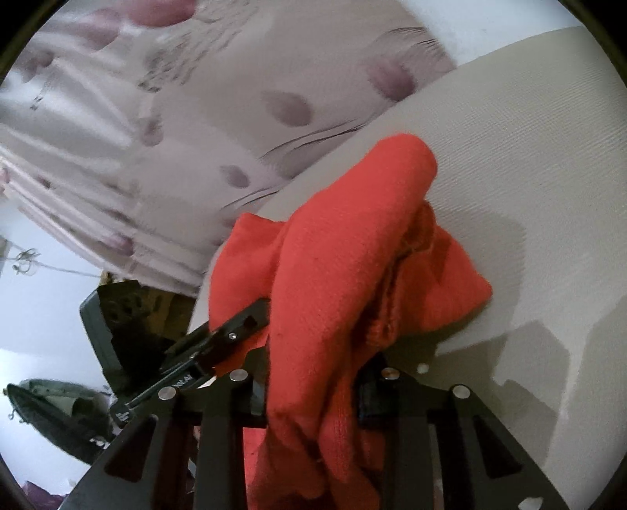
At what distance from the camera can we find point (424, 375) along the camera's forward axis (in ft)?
0.403

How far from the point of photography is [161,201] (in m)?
0.535

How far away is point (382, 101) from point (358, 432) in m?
0.377

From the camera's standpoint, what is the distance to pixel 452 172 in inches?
6.46

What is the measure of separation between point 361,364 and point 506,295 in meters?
0.094

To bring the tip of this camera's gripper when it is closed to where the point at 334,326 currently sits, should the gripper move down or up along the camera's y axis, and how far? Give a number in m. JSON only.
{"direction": "up", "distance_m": 0.018}

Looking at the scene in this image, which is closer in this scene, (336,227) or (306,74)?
(336,227)

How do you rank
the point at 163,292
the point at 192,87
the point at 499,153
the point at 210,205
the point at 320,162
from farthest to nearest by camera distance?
1. the point at 163,292
2. the point at 210,205
3. the point at 320,162
4. the point at 192,87
5. the point at 499,153

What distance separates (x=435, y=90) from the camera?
21.4 centimetres

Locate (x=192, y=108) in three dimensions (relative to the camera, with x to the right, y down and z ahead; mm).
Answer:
(-175, -231, 264)

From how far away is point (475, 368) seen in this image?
0.332 feet

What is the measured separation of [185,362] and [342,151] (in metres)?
0.336

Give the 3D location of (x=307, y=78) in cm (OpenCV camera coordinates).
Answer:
(-0.8, -25.6, 25.6)

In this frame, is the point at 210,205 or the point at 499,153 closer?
the point at 499,153

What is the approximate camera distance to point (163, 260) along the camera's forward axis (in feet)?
2.690

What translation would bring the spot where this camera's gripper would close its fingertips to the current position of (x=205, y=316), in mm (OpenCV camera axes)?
(-266, 88, 419)

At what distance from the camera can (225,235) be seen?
26.72 inches

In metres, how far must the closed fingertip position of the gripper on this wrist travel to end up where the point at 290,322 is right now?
0.055

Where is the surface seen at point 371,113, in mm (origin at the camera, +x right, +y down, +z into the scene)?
(89, -232, 305)

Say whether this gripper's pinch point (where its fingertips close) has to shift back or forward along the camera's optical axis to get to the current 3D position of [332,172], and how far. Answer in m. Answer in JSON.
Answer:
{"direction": "forward", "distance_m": 0.199}

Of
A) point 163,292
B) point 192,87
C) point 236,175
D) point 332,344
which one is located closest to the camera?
point 332,344

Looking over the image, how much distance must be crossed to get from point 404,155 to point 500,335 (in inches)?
4.13

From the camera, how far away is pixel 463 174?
15.4 cm

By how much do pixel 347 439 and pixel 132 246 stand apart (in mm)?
1020

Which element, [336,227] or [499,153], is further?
[499,153]

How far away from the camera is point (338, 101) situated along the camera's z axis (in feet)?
0.955

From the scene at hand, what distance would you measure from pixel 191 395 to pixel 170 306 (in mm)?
1278
